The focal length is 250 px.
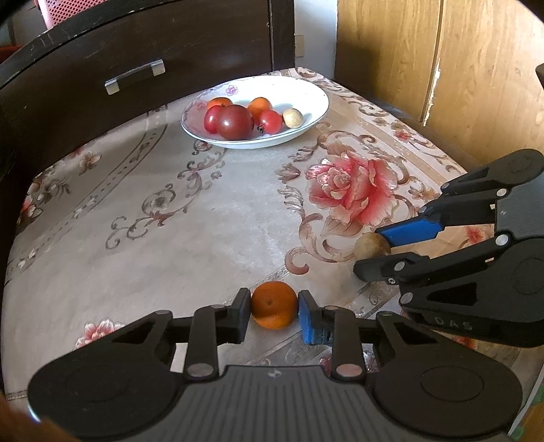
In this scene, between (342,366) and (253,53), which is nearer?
(342,366)

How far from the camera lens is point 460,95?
0.458m

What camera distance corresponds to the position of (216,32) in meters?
0.286

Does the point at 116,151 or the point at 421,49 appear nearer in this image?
the point at 116,151

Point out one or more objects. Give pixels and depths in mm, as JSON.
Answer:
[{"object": "dark wooden cabinet", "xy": [142, 51], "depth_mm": 254}, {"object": "dark red tomato", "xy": [235, 121], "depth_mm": 249}, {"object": "big red rose", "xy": [353, 187], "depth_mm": 233}, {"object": "worktop", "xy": [211, 217], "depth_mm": 223}, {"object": "white bowl", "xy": [306, 91], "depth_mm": 306}, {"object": "metal handle", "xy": [135, 75], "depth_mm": 264}]

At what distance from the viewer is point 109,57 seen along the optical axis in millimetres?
231

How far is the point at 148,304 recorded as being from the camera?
0.175 meters

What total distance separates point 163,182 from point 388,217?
232 millimetres

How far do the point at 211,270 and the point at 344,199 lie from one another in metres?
0.132

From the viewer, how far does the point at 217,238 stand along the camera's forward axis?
0.210m

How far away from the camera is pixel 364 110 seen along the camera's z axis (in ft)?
1.048

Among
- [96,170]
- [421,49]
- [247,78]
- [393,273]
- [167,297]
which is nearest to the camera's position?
[393,273]

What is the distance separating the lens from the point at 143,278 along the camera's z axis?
18.8 centimetres

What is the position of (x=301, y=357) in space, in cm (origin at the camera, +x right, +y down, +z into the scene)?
(1.8, 7.9, 15.0)

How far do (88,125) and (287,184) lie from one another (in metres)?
0.322

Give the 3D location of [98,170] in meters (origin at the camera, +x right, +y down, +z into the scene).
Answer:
(-0.240, -0.089, 0.279)

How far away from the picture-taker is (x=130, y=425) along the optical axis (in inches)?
1.39

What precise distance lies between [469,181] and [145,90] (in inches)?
16.17
